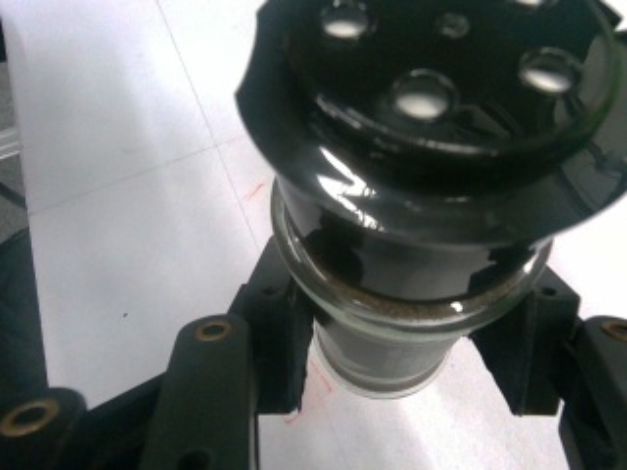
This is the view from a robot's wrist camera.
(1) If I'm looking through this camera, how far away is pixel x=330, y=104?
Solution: 1.7 inches.
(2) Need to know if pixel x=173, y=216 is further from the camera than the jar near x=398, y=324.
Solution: Yes.
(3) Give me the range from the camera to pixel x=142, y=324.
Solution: 8.2 inches.
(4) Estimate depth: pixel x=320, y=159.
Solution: 1.8 inches.
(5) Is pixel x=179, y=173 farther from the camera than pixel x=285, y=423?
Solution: Yes.
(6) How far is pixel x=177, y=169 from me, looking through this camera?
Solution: 9.8 inches.
